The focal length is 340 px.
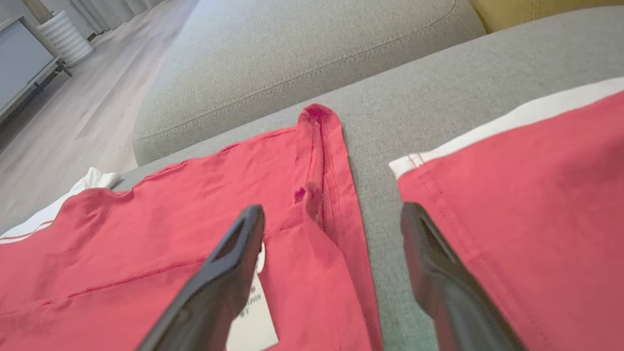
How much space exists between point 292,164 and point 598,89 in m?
0.183

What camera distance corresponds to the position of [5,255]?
31.8 cm

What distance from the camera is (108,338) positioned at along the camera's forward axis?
19.7cm

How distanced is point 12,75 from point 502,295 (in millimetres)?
2967

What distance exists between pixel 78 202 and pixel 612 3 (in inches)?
22.51

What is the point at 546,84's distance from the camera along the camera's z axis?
21.9 cm

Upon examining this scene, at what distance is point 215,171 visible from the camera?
287mm

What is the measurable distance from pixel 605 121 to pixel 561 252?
0.210 feet

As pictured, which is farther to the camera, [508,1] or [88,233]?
[508,1]

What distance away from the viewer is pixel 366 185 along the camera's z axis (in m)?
0.210

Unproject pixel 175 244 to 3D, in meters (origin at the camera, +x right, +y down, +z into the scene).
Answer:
(-0.093, 0.047, 0.235)

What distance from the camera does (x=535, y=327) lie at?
104mm

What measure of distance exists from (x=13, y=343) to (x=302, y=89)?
37.2 centimetres

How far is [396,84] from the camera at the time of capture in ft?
0.959

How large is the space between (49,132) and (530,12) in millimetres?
2276

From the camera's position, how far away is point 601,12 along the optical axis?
27.2 cm

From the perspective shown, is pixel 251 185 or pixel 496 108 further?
pixel 251 185

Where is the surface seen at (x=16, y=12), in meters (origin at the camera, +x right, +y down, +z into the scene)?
(-2.306, -1.271, 2.683)

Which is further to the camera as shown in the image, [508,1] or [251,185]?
[508,1]

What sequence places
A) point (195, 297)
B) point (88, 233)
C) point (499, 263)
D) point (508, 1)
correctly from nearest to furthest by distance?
point (195, 297)
point (499, 263)
point (88, 233)
point (508, 1)

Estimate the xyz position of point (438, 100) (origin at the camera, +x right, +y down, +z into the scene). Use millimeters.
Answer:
(93, -55, 248)

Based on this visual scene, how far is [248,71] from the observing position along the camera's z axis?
484 mm

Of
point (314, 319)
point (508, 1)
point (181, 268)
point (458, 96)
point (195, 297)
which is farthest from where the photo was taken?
point (508, 1)
